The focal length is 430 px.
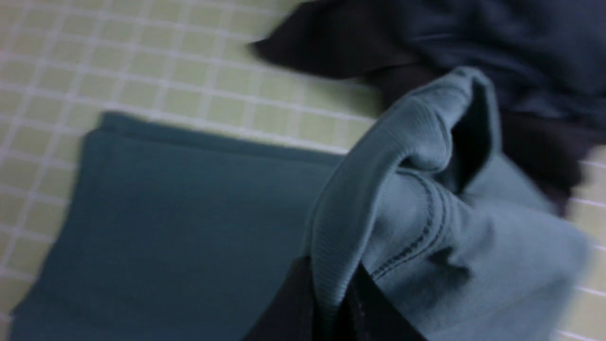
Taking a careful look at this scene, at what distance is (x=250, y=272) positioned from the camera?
0.372 meters

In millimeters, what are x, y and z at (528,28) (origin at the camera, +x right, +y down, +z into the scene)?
(168, -116, 334)

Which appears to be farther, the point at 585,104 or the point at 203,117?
the point at 203,117

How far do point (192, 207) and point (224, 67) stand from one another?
0.168m

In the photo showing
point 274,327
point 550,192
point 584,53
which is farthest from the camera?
point 550,192

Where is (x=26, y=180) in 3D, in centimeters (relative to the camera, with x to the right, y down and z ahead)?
(-28.7, 0.2, 43.4)

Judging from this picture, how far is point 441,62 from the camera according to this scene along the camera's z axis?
1.155ft

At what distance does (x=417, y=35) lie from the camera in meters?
0.356

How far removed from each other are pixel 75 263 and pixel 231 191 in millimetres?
153

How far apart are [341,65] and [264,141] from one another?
0.358 ft

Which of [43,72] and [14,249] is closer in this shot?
[14,249]

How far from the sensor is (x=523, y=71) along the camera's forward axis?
0.339 meters

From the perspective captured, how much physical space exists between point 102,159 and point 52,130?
0.076m

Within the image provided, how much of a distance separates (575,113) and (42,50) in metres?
0.551

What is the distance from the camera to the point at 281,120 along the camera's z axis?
1.451 feet

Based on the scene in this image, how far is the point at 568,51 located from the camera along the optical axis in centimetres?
32.3

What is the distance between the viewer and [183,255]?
1.253 ft

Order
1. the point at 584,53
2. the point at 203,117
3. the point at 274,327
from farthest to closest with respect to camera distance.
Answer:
the point at 203,117 > the point at 584,53 > the point at 274,327

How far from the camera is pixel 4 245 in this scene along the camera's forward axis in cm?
40.9

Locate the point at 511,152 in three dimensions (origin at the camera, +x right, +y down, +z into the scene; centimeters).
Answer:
(17.4, -2.2, 37.5)

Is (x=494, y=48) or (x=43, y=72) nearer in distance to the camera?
(x=494, y=48)

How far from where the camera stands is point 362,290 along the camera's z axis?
9.5 cm

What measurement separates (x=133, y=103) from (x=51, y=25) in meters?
0.164
